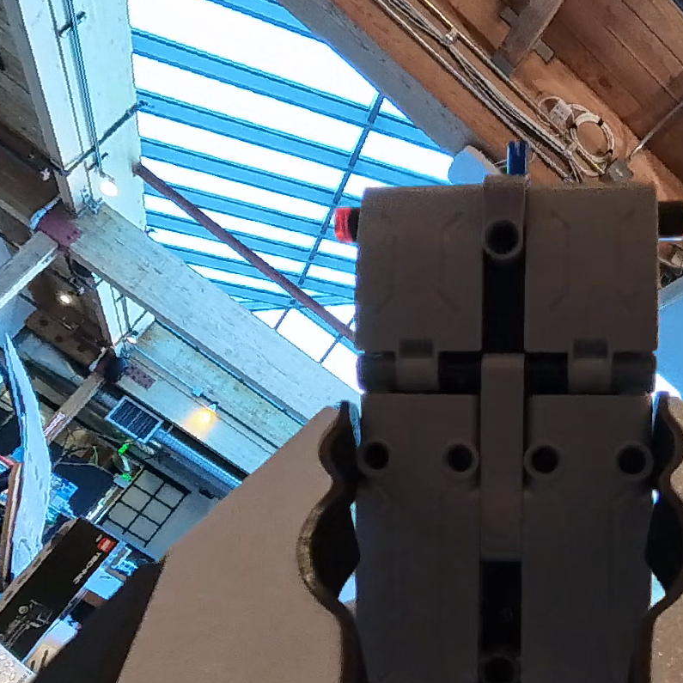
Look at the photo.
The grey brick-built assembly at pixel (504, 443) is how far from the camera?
Around 12.4 cm
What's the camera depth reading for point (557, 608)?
Around 12.0 cm
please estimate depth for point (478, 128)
Around 281.2 cm
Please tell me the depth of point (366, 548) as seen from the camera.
Around 13.0 cm
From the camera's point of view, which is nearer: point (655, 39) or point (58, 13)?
Point (655, 39)
